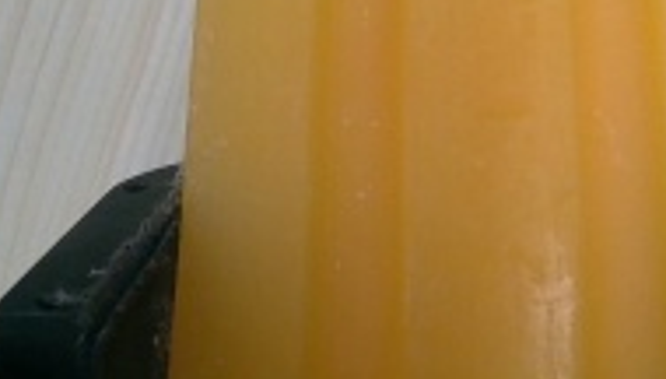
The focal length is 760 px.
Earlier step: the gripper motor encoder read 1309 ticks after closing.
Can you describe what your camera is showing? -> A close-up of a yellowish-orange object with vertical ridges fills most of the view, with a dark, dusty piece at the lower left and a pale, streaked surface behind.
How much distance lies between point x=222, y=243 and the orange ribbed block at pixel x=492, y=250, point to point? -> approximately 2.8 cm
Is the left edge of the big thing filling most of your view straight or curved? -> Its left edge is straight.
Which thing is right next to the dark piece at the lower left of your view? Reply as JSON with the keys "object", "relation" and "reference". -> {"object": "orange ribbed object", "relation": "next to", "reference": "dark piece at the lower left"}
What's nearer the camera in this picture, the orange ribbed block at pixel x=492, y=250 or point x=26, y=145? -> the orange ribbed block at pixel x=492, y=250
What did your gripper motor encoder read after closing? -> It read 1309 ticks.
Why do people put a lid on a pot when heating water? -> A lid keeps the heat in, so the water boils faster.
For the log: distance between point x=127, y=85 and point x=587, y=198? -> approximately 22.6 cm
